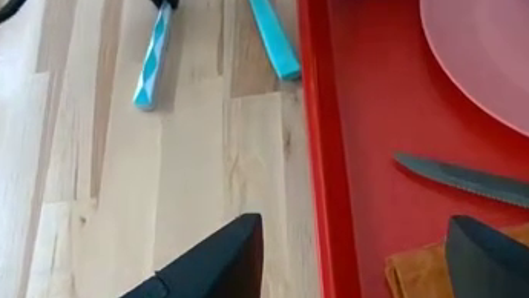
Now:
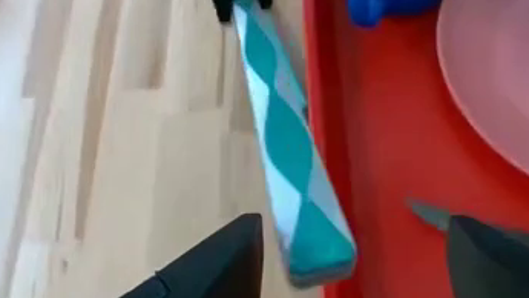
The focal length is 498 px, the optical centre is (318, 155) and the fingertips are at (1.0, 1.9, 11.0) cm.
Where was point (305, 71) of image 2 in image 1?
[297, 38]
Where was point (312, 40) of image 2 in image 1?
[304, 15]
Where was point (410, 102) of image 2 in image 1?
[395, 63]
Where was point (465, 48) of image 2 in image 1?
[447, 14]
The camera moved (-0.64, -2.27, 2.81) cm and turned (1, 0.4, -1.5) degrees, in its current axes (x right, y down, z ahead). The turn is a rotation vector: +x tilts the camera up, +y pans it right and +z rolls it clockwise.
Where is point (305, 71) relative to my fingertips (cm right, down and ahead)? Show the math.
Same point in image 1: (297, 38)
Lens distortion: small
Corrected for the turn = (297, 38) rotated by (-1, -0.4, 1.5) degrees = (297, 47)
Shift in y = 47 - 71 = -24 px
Pixels from centre = 47 - 155 = -108 px
Depth = (focal length * move down - pixels from centre * move ahead) / shift = (498 * (-2.27) - (-108) * 2.81) / (-24) = (-1130.46 - (-303.48)) / (-24) = -826.98 / (-24) = 34.5 cm
Right of the camera = (x - centre x) * depth / focal length = (305 - 318) * 34.5 / 498 = -0.9 cm
Down from the camera = (y - centre y) * depth / focal length = (71 - 155) * 34.5 / 498 = -5.8 cm
Offset = (right, down, depth) - fingertips = (-0.9, -5.8, 34.5) - (1.0, 1.9, 11.0) = (-1.9, -7.7, 23.5) cm
Between the fingers? no
